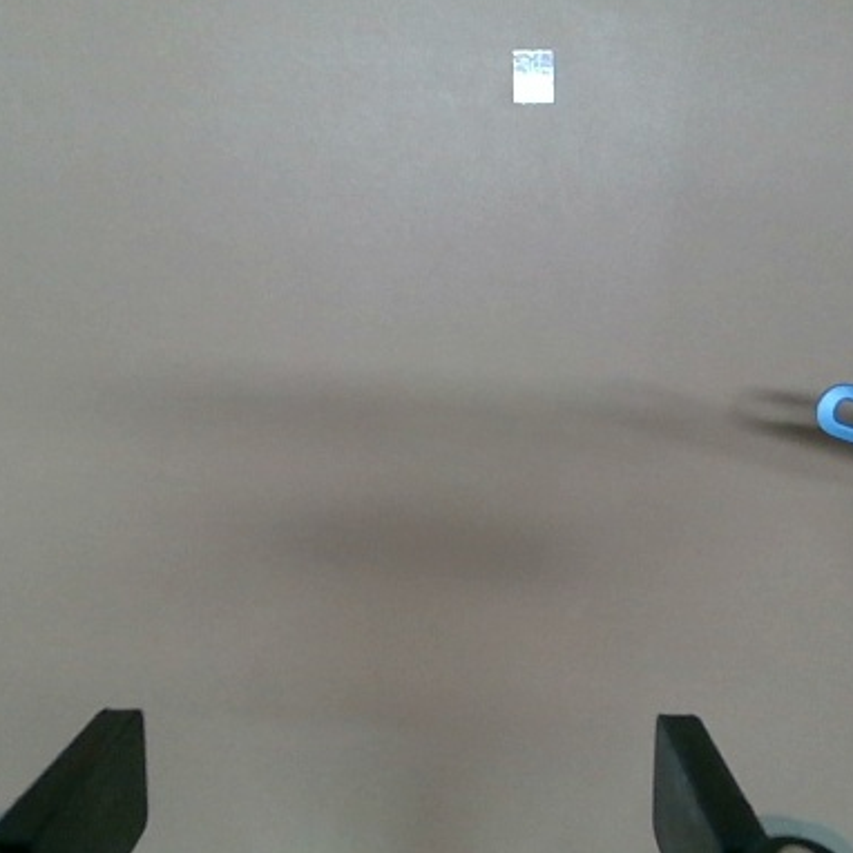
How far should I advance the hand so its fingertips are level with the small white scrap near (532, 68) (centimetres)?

37.4 cm.

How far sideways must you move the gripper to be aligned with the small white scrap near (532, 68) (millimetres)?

54 mm right.

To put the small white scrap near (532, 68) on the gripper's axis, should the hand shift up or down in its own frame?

Up.

